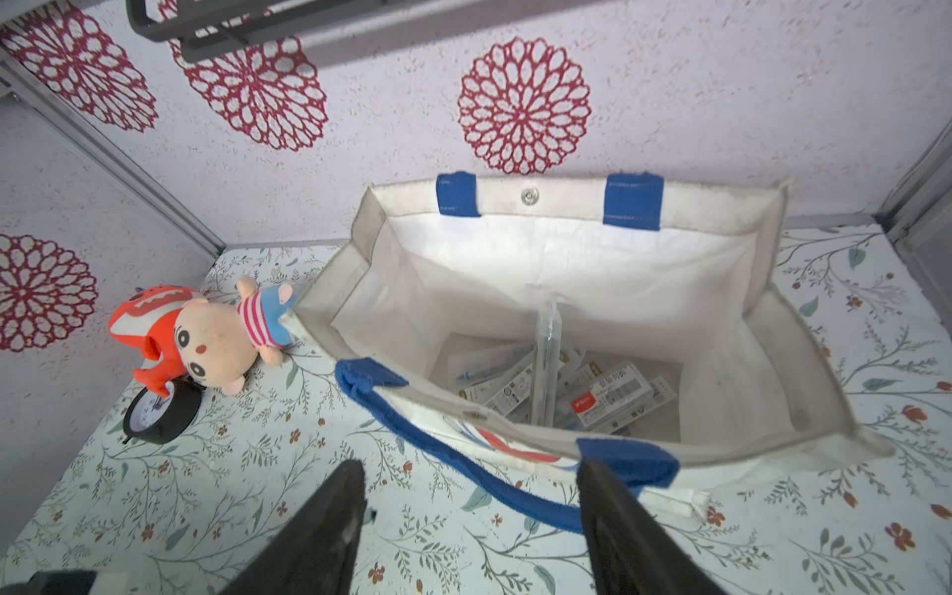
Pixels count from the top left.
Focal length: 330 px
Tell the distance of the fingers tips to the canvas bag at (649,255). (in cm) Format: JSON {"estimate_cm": 21.2}
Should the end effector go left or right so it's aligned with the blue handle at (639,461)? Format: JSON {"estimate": "right"}
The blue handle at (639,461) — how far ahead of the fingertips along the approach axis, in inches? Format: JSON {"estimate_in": 1.4}
